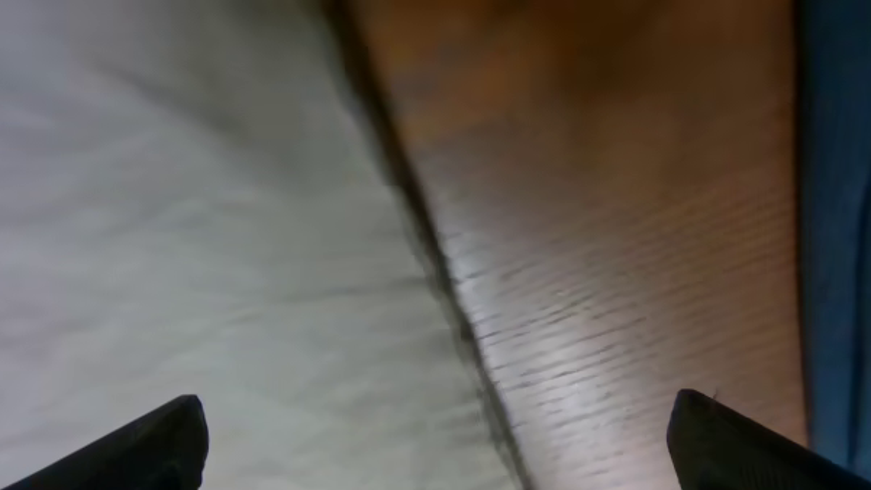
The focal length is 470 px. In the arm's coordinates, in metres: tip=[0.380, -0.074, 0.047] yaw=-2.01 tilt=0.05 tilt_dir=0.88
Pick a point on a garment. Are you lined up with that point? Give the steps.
Garment: at (851, 218)
Spot straight below the gripper: (443, 298)
Error right in the picture ≈ 0.109 m
Error up in the picture ≈ 0.030 m
Picture right, in the arm's axes = (cos(yaw), sin(yaw)) = (cos(-2.01), sin(-2.01)) = (-0.425, -0.905)
Picture up, in the arm's axes = (-sin(yaw), cos(yaw)) = (0.905, -0.425)
Move = error right × picture right + error up × picture up = 0.109 × (-0.425, -0.905) + 0.030 × (0.905, -0.425) = (-0.019, -0.111) m
New position = tip + move = (0.380, -0.074) + (-0.019, -0.111) = (0.361, -0.185) m
Length of the move = √((-0.019)² + (-0.111)²) = 0.113 m
Lined up (within 0.02 m)? 0.113 ≥ 0.02, so no
